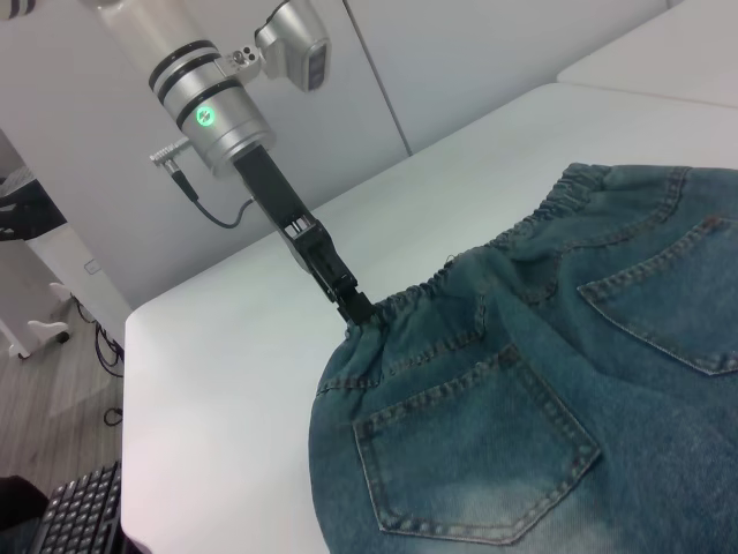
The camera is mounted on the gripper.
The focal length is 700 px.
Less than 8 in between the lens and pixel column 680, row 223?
No.
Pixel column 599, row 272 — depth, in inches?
18
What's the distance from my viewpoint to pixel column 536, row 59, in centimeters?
87
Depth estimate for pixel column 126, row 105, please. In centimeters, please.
76
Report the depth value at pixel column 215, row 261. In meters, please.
0.86
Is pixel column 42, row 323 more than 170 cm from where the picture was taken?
Yes.
